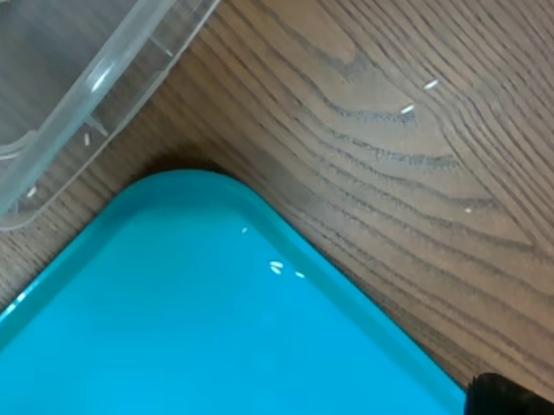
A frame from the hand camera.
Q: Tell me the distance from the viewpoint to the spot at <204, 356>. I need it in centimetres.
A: 27.4 centimetres
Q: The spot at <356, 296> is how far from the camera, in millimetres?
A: 269 millimetres
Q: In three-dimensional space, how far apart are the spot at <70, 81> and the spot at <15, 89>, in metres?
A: 0.026 metres
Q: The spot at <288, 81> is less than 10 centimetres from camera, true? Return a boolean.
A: false
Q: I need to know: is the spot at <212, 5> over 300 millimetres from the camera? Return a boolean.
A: false
